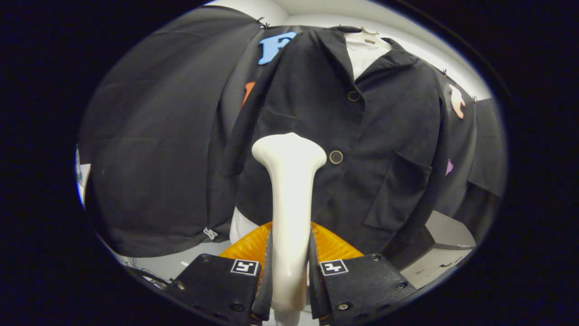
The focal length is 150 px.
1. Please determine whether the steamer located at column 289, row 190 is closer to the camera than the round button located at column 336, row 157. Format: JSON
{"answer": true}
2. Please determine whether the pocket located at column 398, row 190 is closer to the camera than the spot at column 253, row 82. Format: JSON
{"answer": true}
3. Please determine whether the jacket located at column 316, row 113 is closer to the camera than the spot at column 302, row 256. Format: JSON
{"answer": false}
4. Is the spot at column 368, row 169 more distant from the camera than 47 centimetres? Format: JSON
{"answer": false}
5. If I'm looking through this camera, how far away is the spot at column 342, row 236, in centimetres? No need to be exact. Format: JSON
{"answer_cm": 22}
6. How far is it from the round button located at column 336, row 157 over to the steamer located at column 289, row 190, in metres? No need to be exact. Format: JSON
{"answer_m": 0.11}
